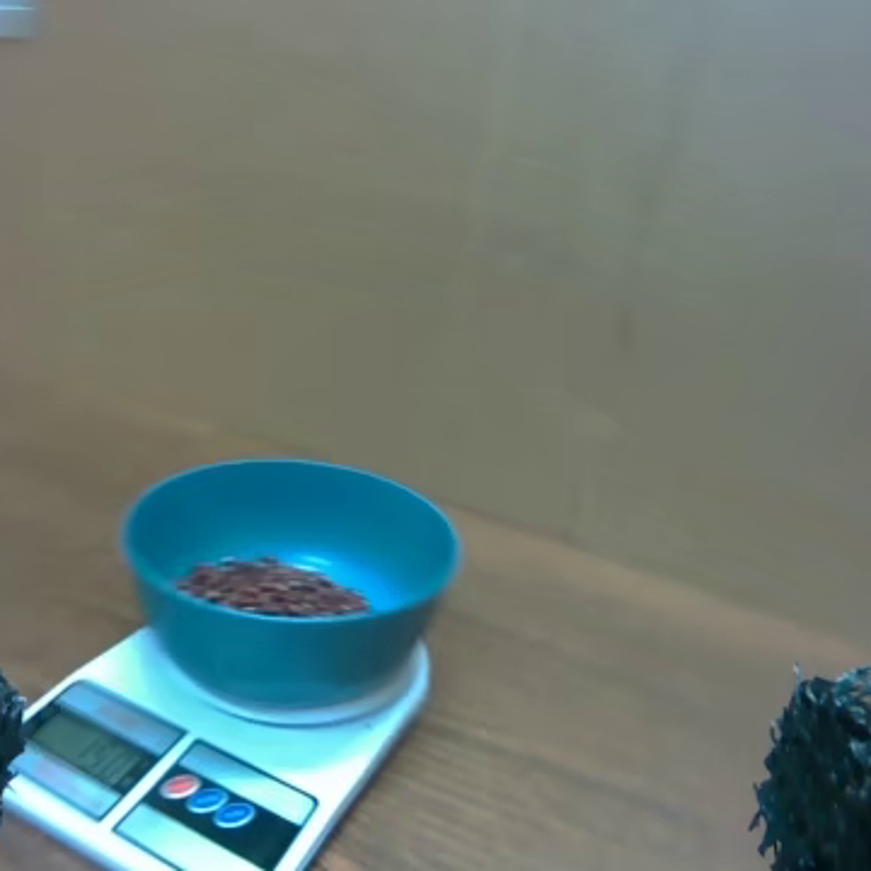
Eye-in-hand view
[request] From the wrist cam's point of view, where is the scale at [175, 777] relative to the gripper's aim, horizontally and vertically?
A) right 10.1 cm, then up 20.9 cm B) left 10.1 cm, then down 20.9 cm C) left 10.1 cm, then up 20.9 cm D) right 10.1 cm, then down 20.9 cm
[reply] B
[request] The blue bowl at [320, 516]: nearer than 85 cm to the end effector's fingertips?
A) No B) Yes
[reply] B
[request] how far do I still have to push forward to be even with the scale at [175, 777]
A) 9.7 cm B) 17.6 cm
[reply] B
